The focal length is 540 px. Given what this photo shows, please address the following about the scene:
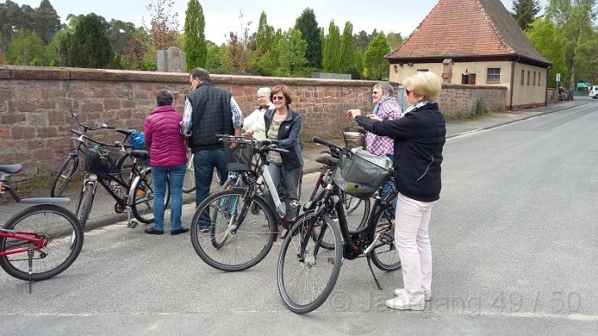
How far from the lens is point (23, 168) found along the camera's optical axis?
27.7ft

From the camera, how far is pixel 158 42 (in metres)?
26.6

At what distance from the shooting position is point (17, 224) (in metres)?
4.67

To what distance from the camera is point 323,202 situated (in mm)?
4336

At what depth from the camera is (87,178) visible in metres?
6.14

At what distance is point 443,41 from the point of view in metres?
37.8

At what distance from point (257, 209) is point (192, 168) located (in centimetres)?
375

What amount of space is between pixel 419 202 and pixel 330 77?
19.1m

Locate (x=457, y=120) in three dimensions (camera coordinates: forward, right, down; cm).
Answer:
(2639, 768, -230)

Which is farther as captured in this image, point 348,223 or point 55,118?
point 55,118

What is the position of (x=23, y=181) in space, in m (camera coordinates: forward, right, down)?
(8.40, -4.25, 0.21)

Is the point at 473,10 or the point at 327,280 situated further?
the point at 473,10

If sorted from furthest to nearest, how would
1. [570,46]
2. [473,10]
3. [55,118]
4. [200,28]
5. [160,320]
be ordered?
[570,46] > [473,10] > [200,28] > [55,118] > [160,320]

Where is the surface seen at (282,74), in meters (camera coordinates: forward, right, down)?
(29.59, -0.88, -5.11)

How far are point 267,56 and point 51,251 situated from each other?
3117 centimetres

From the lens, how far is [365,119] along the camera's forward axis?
167 inches

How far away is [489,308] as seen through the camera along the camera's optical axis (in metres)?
4.36

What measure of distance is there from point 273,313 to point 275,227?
1.06 m

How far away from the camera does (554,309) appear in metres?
4.33

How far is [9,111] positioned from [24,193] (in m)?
1.25

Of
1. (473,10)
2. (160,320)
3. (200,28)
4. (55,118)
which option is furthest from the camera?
(473,10)

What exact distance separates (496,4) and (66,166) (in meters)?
41.1

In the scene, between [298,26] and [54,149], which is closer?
[54,149]
